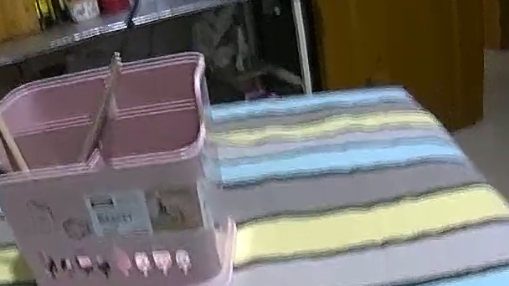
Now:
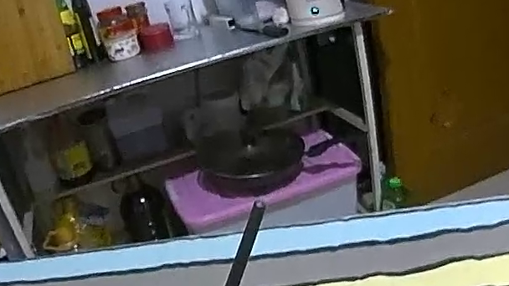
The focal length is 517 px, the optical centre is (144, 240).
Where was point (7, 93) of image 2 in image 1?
out of view
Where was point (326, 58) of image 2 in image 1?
[270, 25]
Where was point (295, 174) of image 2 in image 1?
hidden
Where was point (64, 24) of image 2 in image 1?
out of view
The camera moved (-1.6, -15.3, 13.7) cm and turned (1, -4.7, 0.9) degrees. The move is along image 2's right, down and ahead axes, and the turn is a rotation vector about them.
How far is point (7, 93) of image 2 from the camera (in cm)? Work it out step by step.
In image 1: out of view, so can't triangulate
Depth ≈ 147.9 cm
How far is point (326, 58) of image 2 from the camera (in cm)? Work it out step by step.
In image 1: (270, 25)
Lens distortion: too large to triangulate
Depth ≈ 150.0 cm
